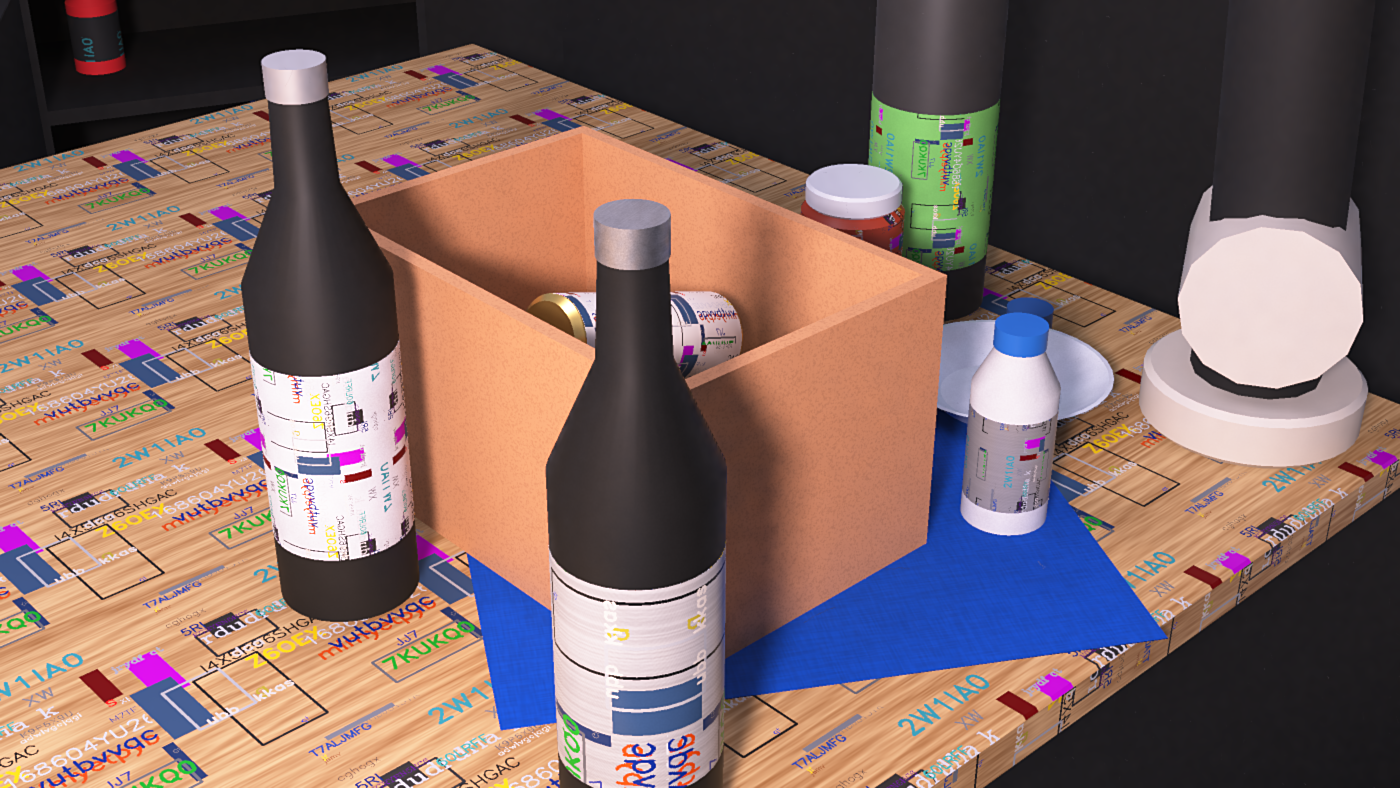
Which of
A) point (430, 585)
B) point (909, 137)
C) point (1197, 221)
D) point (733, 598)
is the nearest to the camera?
point (733, 598)

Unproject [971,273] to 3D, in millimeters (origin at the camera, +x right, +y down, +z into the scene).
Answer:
(192, -85, 1284)

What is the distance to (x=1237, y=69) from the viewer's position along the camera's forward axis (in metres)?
1.047

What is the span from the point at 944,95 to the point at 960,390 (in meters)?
0.197

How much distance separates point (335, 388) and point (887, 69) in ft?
1.604

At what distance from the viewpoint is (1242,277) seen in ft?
3.516

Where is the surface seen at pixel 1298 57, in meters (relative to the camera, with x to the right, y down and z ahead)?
(0.336, -0.189, 1.019)

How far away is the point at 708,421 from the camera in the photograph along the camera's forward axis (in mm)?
868

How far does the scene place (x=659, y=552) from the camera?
2.417 feet

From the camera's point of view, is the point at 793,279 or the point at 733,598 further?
the point at 793,279

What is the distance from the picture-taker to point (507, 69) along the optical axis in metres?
1.762

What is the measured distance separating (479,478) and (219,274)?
1.487 ft

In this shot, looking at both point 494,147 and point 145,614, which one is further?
point 494,147

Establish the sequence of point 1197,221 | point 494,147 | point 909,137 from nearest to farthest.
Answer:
point 1197,221, point 909,137, point 494,147

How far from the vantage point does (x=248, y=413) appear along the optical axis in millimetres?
1173

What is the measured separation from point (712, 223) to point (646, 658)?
38.0 cm

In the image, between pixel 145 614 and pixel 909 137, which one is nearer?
pixel 145 614

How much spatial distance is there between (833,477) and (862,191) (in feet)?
0.933

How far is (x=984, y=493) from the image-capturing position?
1.043m

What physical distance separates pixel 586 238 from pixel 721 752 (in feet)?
1.468

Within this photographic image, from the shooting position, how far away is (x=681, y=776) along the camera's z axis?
799 mm

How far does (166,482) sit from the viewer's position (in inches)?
43.27

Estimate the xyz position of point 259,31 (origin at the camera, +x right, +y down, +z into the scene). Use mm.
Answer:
(-537, -442, 2213)
